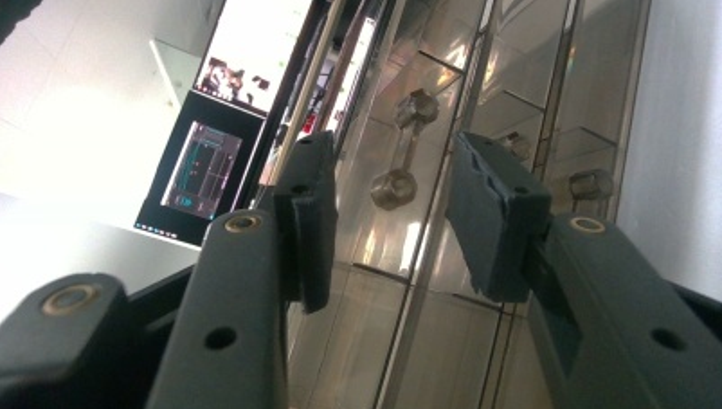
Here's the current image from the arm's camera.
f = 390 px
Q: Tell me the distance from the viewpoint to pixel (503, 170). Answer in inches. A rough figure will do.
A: About 4 in
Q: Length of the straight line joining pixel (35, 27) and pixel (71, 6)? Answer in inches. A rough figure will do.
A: About 11 in
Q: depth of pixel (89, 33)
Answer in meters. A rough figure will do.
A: About 2.48 m
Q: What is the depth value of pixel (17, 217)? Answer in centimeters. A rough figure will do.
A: About 128 cm
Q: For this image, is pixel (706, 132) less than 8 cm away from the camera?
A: No
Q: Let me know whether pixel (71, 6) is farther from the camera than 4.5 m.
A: No
